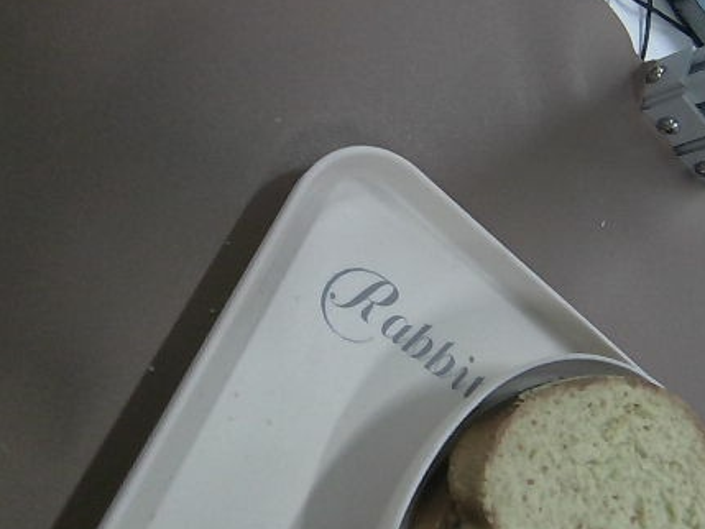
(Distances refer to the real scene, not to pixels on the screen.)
| Distance (pixel 636,186, pixel 671,97) | 44 mm |
| shallower of pixel 360,179 and pixel 669,142 | pixel 360,179 |
| farthest of pixel 571,508 and pixel 671,97 | pixel 671,97 |
| extra depth of pixel 636,186 over pixel 41,482 | 163 mm |
| pixel 99,270 depth (from camera) | 211 mm |
